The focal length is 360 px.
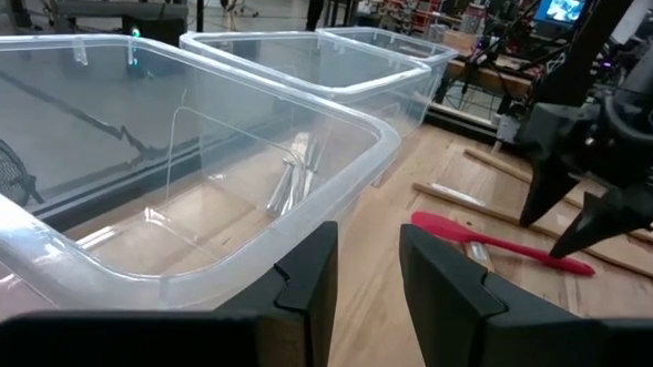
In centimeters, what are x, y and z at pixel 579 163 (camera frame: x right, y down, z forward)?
(23.3, -1.8, 32.0)

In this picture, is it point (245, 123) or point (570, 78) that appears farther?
point (570, 78)

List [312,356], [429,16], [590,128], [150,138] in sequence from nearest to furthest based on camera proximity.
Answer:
[312,356] → [590,128] → [150,138] → [429,16]

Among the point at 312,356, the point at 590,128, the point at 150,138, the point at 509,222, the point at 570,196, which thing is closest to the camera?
the point at 312,356

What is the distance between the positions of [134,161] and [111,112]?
0.06 metres

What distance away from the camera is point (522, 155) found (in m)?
0.63

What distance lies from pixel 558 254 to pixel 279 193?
275mm

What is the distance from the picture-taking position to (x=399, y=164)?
1.723ft

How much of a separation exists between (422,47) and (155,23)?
7.367 ft

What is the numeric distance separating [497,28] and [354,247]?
1.62 m

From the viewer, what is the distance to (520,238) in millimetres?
411

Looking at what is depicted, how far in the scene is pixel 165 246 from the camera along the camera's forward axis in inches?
12.10

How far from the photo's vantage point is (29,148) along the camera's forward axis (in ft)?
0.93

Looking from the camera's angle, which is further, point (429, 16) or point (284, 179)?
point (429, 16)

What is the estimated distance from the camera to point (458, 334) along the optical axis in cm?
6.6

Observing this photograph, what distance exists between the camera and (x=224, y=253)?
1.021 ft

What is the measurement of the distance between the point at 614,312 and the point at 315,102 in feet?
1.13

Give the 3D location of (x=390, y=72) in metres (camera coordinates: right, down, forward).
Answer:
(0.086, -0.147, 0.473)

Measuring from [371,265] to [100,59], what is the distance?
0.937ft

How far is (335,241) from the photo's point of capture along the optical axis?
9.4cm

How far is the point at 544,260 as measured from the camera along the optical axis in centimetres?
37.3

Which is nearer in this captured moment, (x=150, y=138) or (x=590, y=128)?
(x=590, y=128)

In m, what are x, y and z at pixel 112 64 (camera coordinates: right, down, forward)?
(-0.178, -0.099, 0.301)
